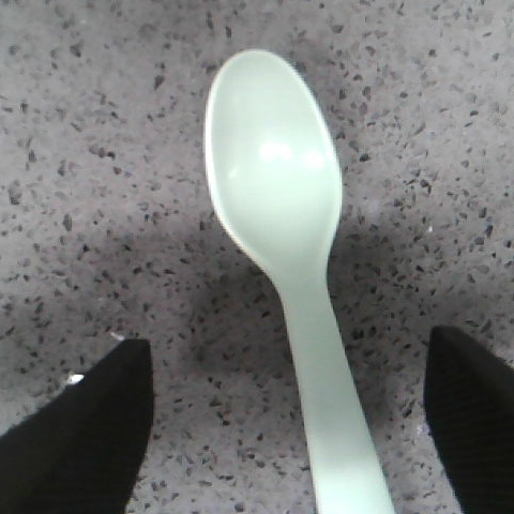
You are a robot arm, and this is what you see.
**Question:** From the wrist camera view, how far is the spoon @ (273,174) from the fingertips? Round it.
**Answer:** Roughly 5 cm

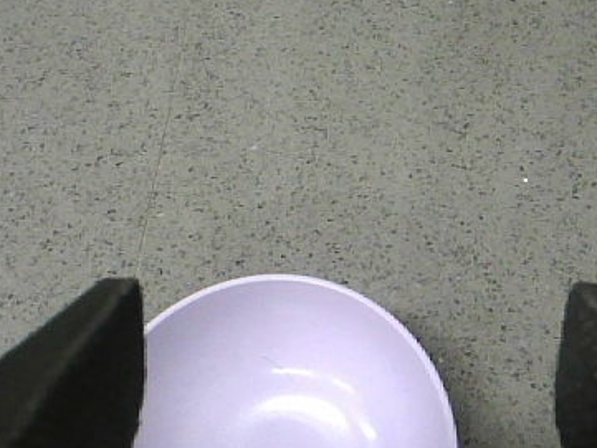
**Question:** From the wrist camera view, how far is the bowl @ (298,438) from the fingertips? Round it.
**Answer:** Roughly 24 cm

